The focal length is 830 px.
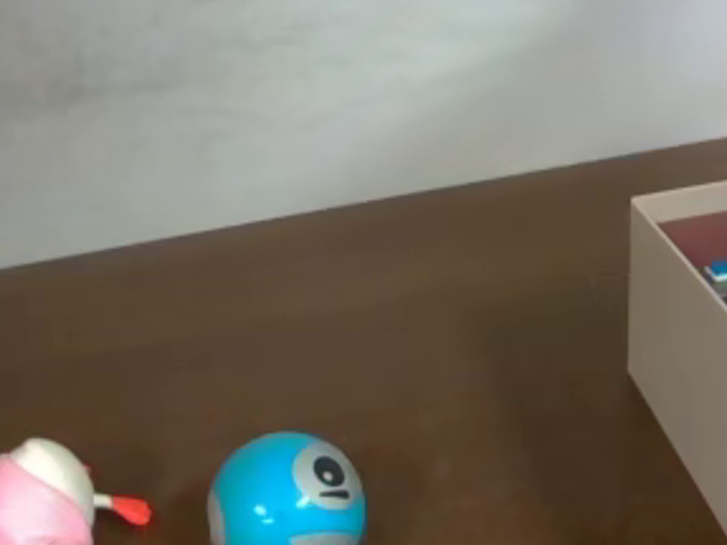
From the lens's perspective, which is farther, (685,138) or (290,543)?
(685,138)

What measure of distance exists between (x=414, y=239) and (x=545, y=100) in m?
0.15

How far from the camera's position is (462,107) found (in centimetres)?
61.0

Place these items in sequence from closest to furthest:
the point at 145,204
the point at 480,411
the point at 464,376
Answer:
the point at 480,411
the point at 464,376
the point at 145,204

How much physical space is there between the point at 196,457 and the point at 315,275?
7.11 inches

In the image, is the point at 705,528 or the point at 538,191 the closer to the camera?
the point at 705,528

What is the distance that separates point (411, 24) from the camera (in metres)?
0.58

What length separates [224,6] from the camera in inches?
22.10

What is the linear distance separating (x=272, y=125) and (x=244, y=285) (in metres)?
0.13

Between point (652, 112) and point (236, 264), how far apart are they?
0.33m

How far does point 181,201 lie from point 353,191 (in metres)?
0.13

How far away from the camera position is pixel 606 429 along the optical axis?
36.9 cm

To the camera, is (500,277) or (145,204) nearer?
(500,277)

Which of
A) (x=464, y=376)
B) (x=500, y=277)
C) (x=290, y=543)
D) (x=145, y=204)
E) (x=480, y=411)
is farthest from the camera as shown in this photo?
(x=145, y=204)

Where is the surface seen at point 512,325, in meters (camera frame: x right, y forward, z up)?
(0.081, 0.453, -0.029)

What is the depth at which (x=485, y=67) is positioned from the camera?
0.60 metres

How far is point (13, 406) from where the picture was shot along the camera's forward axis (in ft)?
1.51

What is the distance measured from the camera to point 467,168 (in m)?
0.63

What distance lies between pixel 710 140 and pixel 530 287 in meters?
0.25

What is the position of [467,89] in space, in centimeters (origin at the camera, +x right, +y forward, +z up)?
(7.4, 60.3, 13.2)

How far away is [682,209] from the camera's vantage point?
0.35m

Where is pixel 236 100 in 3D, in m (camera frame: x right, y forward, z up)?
(-0.091, 0.591, 0.123)

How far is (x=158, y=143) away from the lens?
0.60 m
